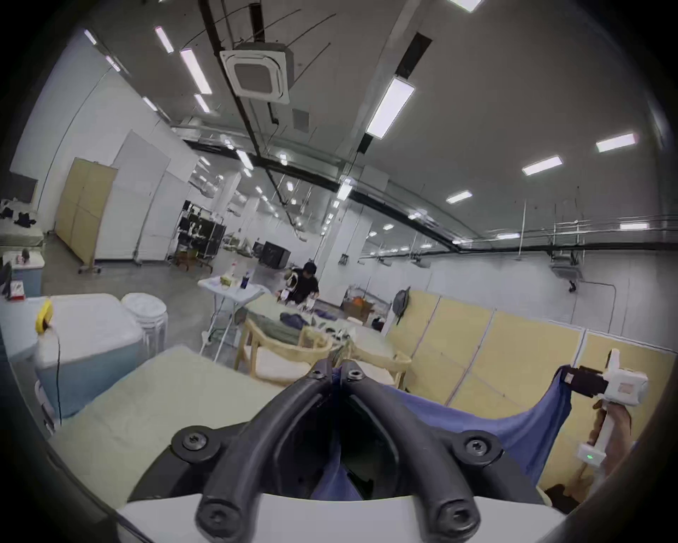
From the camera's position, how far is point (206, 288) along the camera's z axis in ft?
4.536

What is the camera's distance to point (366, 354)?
1.436 metres

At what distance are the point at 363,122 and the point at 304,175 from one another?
2.478 meters

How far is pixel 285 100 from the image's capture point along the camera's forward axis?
2285mm

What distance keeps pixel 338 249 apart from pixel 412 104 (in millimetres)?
4989

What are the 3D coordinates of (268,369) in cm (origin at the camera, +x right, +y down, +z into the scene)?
(-44.8, 62.0, 113.7)

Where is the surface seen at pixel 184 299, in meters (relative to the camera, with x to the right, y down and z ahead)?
(-2.371, 0.414, 2.477)

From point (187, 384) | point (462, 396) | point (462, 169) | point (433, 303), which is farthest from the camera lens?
point (462, 169)

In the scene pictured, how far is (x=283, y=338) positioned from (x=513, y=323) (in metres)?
2.222

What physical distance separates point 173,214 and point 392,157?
20.986 feet

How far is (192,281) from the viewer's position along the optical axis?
338.0 cm

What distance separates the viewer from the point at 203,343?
1.617 meters

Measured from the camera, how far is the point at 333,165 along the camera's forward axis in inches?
252.76

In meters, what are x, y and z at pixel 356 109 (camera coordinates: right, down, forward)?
(0.461, -4.228, 4.080)

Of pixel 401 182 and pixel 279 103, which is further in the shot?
pixel 401 182

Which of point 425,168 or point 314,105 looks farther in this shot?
point 425,168

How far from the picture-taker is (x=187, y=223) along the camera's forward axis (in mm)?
4732

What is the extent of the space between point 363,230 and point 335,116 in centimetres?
395.9

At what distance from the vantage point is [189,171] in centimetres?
474.3

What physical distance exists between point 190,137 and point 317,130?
16.512 feet

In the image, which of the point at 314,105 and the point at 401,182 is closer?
the point at 314,105

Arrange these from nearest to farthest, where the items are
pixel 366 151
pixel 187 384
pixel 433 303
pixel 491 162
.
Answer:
pixel 187 384
pixel 433 303
pixel 491 162
pixel 366 151

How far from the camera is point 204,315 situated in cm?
240.1
